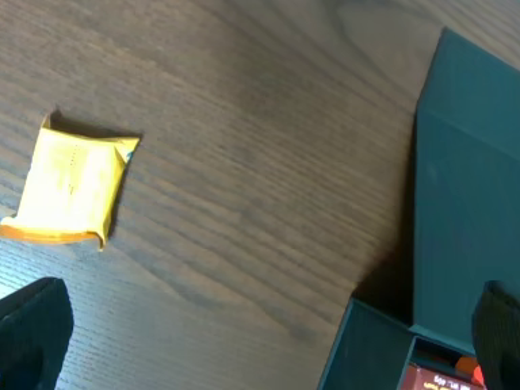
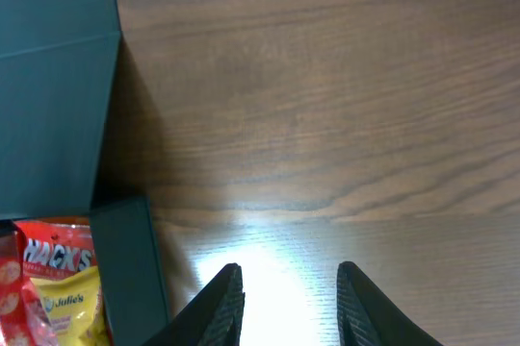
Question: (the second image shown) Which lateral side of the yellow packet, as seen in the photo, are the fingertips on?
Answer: Right

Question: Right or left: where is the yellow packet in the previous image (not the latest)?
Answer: Left

